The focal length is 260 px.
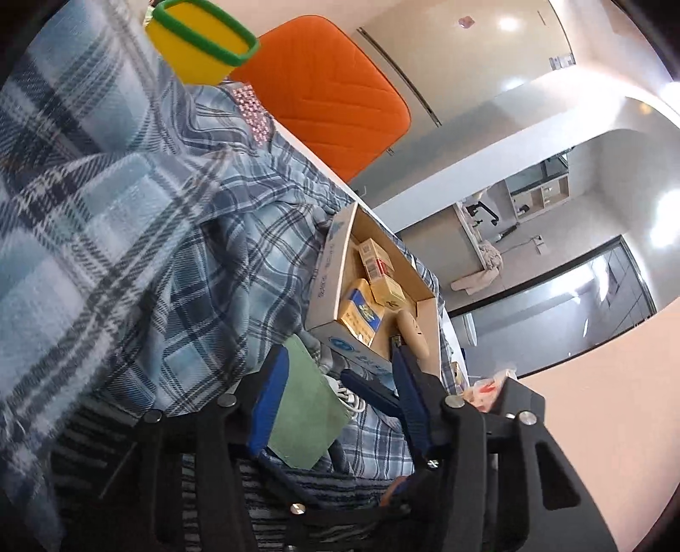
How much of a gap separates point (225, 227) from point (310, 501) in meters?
0.199

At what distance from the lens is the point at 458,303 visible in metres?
2.048

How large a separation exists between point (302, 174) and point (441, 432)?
344mm

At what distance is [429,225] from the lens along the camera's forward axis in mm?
1501

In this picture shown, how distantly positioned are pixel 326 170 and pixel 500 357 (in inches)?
138.47

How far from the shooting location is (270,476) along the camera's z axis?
0.386 feet

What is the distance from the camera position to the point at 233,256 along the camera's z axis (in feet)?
0.604

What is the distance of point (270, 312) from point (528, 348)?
3.658 metres

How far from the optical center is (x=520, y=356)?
273.8 centimetres

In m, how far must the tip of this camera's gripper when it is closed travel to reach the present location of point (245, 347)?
0.073

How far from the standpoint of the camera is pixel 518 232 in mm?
1866

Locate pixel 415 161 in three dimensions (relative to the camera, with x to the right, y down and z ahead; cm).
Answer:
(42.5, -67.8, 130.0)

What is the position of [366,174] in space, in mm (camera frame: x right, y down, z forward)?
(179, -699, 1570)

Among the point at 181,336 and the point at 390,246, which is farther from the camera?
the point at 390,246

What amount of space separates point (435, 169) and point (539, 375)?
3.452ft

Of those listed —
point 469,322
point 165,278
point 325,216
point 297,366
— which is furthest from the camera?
point 469,322

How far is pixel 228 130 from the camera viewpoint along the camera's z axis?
20.3 cm

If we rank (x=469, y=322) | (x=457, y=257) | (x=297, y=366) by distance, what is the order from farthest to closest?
1. (x=469, y=322)
2. (x=457, y=257)
3. (x=297, y=366)

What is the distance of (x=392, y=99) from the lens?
38.9cm

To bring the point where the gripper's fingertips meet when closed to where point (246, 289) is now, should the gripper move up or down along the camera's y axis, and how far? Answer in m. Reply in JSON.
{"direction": "up", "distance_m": 0.030}

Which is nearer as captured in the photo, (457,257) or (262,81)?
(262,81)

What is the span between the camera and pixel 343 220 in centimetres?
30.9

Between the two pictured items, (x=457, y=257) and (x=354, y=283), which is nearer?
(x=354, y=283)

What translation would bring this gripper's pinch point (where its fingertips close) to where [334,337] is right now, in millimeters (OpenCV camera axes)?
(-4, 16, 109)

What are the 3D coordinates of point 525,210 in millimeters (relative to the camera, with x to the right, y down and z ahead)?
(1576, -614, 1729)

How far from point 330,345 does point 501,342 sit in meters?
3.574

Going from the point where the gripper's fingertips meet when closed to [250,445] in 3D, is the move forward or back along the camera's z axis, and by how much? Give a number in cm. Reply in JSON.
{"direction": "back", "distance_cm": 6.7}
